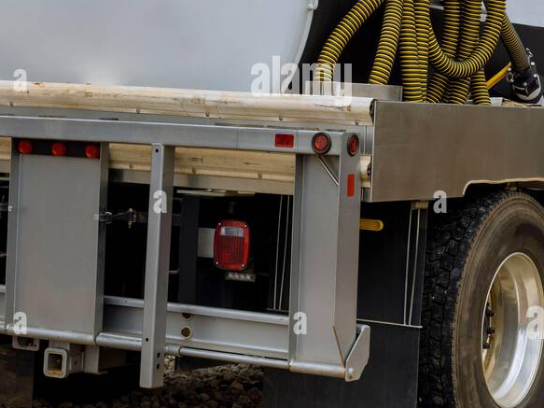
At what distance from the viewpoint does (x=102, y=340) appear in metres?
4.50

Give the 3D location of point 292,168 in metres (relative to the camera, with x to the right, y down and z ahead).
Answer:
(0.07, -0.12, 4.32)

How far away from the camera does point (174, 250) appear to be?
4.77 metres

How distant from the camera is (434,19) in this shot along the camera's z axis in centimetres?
543

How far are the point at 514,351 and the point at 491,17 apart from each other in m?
1.43

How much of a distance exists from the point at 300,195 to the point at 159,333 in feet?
2.34

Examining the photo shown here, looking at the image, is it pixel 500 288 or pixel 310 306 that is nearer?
pixel 310 306

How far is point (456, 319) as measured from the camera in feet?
15.8

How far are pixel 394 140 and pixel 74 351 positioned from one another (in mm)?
1386

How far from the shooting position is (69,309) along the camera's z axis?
4564 mm

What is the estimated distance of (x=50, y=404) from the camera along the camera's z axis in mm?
5967

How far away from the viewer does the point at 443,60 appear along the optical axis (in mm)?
5178

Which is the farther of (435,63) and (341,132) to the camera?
(435,63)

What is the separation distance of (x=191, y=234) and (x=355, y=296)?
2.46ft

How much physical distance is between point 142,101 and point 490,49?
166cm

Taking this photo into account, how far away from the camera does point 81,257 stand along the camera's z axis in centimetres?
454

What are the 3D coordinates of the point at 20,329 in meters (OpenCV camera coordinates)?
(-0.90, 0.45, 4.65)

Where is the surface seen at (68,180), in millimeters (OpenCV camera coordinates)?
(-724, -84, 4588)

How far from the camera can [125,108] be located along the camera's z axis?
461 cm

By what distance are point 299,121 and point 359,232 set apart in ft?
1.90

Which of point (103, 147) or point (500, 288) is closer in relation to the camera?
point (103, 147)
